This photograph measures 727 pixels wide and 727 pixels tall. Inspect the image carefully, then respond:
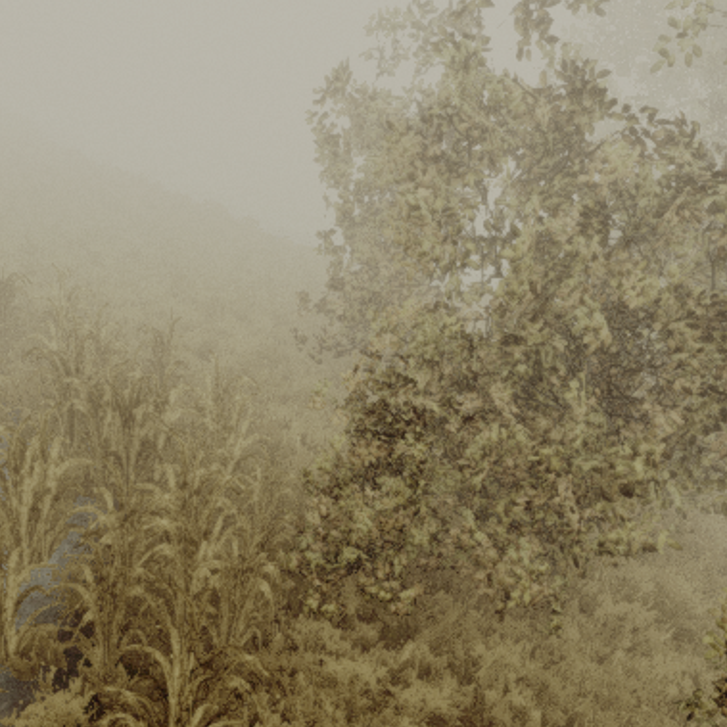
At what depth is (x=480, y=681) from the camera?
18.4 feet

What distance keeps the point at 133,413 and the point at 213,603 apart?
7.94 ft

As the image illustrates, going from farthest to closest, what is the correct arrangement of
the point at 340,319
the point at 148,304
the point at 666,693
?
the point at 148,304 → the point at 340,319 → the point at 666,693

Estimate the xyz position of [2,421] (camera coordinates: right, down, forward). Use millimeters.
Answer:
(-4706, 733, 7365)

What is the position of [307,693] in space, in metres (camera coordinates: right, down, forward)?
(-0.47, 2.81, 4.92)

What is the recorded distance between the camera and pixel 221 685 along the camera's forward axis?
12.3 ft

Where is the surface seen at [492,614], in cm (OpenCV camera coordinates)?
(135, 270, 657)

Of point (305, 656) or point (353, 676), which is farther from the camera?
point (353, 676)

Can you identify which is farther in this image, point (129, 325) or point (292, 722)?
point (129, 325)

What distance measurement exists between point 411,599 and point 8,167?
2440cm

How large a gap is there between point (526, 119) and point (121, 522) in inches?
217

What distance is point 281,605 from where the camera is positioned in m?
5.86

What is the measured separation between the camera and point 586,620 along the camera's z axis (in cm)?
701

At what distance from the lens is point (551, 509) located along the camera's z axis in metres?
6.01

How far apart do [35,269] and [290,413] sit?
7.86m

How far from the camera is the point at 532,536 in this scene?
6.12m

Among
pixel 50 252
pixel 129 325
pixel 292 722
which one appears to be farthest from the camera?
pixel 50 252

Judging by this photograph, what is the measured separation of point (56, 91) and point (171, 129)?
70.4ft

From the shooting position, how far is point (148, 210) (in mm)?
22250

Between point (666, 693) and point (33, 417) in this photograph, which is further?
point (33, 417)

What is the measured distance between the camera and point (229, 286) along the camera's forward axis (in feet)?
51.0
